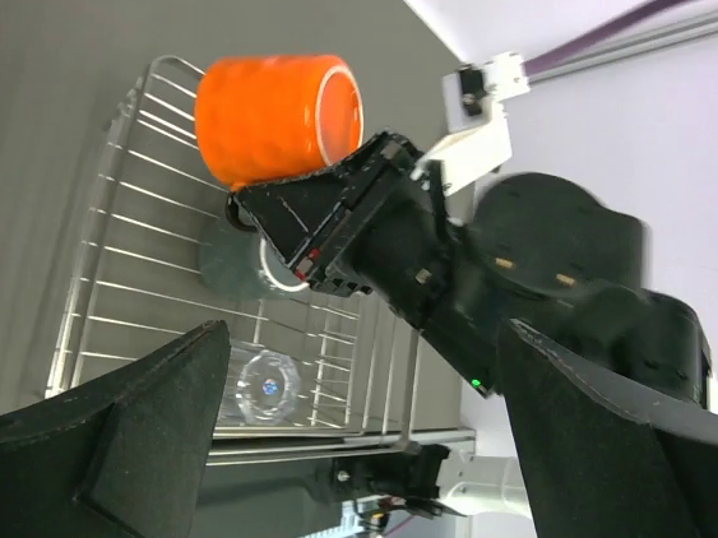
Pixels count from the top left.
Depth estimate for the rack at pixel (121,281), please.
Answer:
44.8 centimetres
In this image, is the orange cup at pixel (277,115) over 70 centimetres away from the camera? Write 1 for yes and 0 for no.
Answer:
0
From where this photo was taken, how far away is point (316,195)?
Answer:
30.0 centimetres
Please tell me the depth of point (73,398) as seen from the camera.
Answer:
8.9 centimetres
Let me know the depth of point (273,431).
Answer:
57.2 centimetres
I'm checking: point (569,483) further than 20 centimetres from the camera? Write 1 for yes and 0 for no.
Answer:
0
